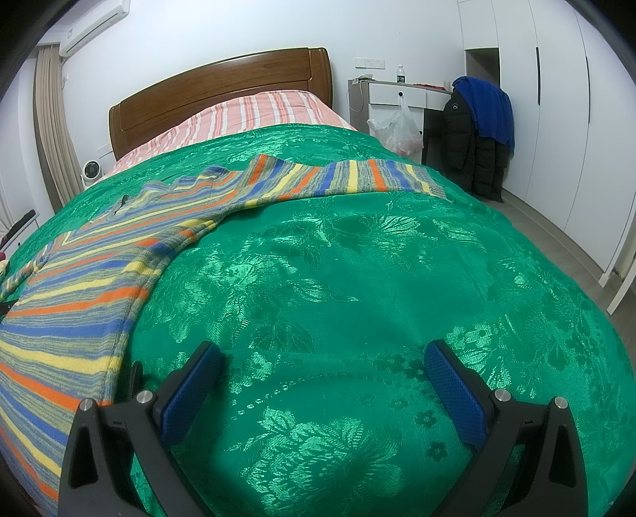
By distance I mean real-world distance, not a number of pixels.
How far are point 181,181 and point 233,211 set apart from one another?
0.731ft

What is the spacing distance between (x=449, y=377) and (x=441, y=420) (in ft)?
0.065

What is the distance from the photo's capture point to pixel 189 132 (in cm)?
120.3

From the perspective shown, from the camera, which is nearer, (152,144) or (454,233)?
(454,233)

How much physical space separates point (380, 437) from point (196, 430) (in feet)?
0.257

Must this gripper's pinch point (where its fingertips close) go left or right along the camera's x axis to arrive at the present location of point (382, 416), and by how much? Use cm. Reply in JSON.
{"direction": "right", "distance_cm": 2.4}

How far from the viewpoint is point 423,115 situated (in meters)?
1.322

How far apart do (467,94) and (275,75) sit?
1.346m

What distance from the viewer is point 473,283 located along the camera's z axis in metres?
0.128

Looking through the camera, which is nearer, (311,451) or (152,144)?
(311,451)

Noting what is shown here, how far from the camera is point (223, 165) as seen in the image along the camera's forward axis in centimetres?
42.6

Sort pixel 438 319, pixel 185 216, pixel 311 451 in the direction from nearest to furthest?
1. pixel 311 451
2. pixel 438 319
3. pixel 185 216

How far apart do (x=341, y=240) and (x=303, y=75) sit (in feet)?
6.047

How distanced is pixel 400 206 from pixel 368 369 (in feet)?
0.481

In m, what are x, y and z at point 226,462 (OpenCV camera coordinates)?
(-0.037, 0.076, 0.072)

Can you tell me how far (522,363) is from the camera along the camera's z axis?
8.9cm

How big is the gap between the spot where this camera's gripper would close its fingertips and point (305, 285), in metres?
0.036

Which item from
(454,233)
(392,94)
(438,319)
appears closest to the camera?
(438,319)

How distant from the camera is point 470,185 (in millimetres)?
1482

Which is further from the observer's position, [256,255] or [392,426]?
[256,255]

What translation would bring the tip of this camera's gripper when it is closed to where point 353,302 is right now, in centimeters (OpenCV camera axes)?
(1.7, -2.1, 0.4)

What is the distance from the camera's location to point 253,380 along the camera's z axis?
0.103 m

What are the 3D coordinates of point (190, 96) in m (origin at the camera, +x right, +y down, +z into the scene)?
(-0.957, -1.308, 1.275)

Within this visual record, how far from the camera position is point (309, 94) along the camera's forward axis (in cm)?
130.1

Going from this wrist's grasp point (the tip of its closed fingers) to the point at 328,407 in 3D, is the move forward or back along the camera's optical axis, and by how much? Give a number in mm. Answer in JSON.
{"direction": "back", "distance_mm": 39}

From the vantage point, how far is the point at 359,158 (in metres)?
0.369

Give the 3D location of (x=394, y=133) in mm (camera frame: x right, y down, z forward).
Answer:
(483, -901, 1357)
